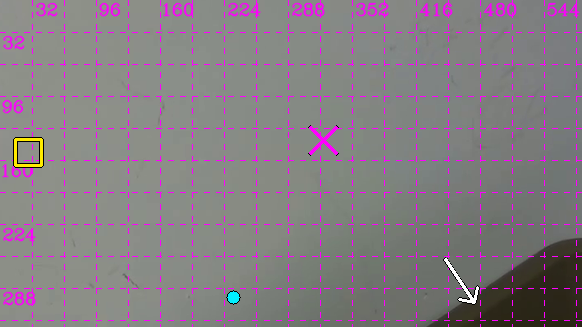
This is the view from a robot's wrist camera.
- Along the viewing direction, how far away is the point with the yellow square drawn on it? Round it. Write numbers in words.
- Thirty centimetres
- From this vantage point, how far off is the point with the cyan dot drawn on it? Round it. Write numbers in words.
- Thirty-eight centimetres
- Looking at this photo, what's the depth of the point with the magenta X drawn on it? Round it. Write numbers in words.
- Thirty-nine centimetres
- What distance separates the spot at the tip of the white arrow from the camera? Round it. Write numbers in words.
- Forty-eight centimetres
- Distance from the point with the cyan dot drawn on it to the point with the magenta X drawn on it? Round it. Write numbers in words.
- Nine centimetres
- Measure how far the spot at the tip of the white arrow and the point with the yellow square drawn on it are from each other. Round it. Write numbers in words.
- Thirty-one centimetres
